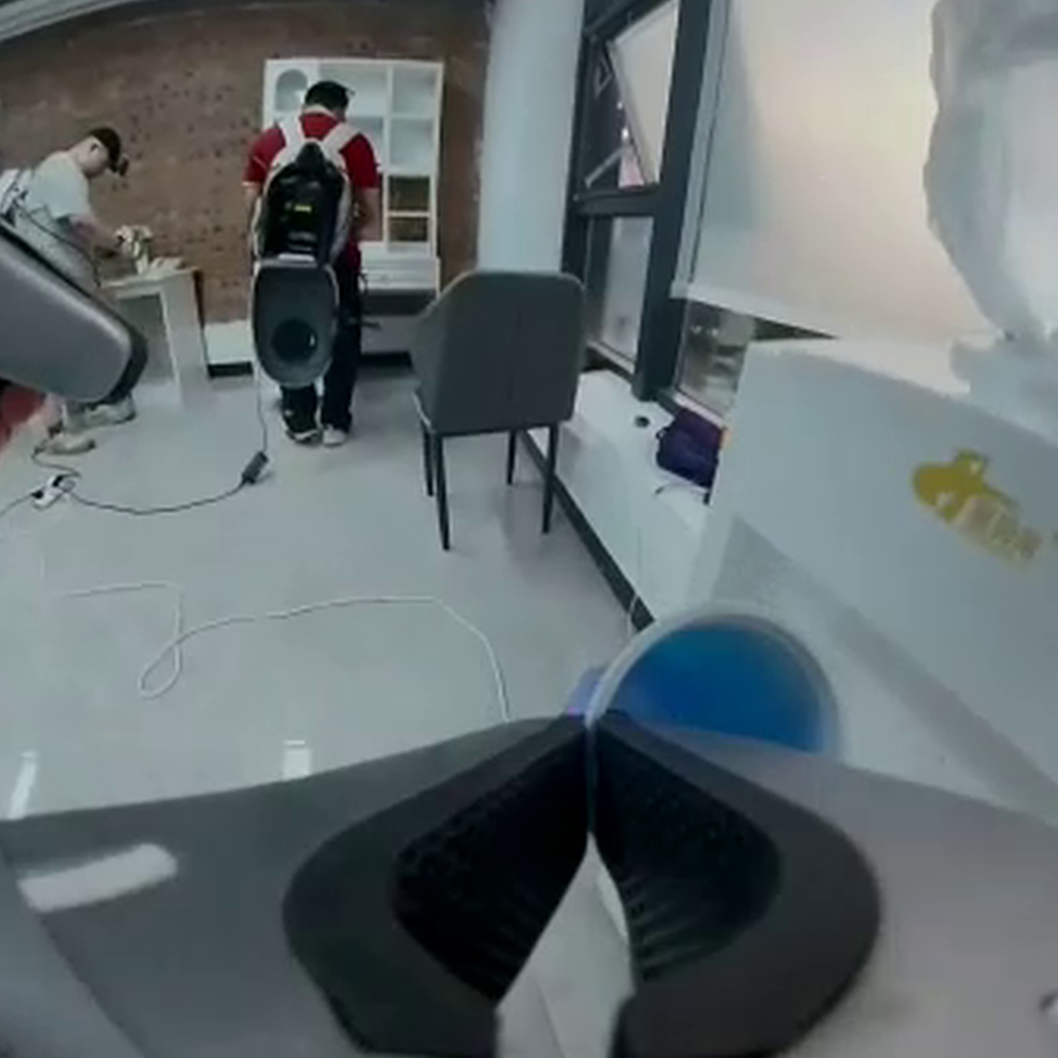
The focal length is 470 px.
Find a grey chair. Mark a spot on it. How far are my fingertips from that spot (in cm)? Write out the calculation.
Where the fingertips would meet: pixel (569, 703), depth ~ 10.7 cm
Grey chair: pixel (485, 353), depth ~ 102.4 cm
Ahead = object depth - fingertip depth = 102.4 - 10.7 = 91.7 cm
Right of the fingertips ~ -24.8 cm
Down from the fingertips ~ -34.1 cm
Distance = sqrt(ahead**2 + right**2 + down**2) = sqrt(91.7**2 + (-24.8)**2 + (-34.1)**2) = 100.9 cm
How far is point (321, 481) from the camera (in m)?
1.600
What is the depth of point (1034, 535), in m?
0.122
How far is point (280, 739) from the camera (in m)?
0.766
